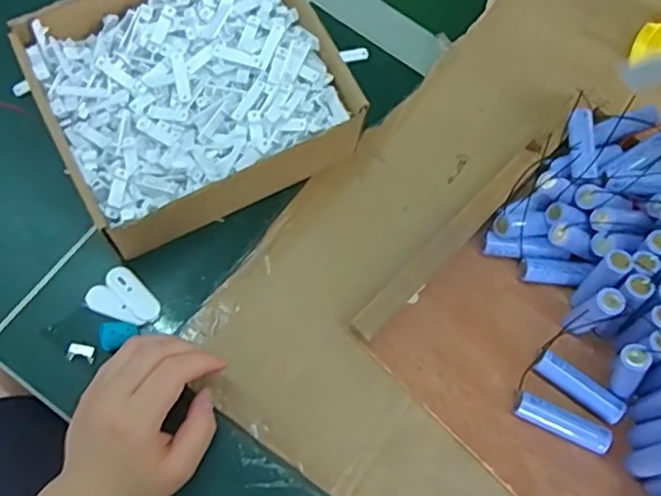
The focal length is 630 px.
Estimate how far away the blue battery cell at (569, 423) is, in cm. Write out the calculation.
Edge pixels: (517, 402), (610, 446)
Physical span ≈ 7.3 cm
Apparent span = √((610 - 517)² + (446 - 402)²) = 103 px
Depth = focal length · physical span / apparent span = 630 · 7.3 / 103 = 44.7 cm
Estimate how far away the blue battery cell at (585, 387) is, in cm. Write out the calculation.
Edge pixels: (539, 359), (622, 418)
Physical span ≈ 7.3 cm
Apparent span = √((622 - 539)² + (418 - 359)²) = 102 px
Depth = focal length · physical span / apparent span = 630 · 7.3 / 102 = 45.1 cm
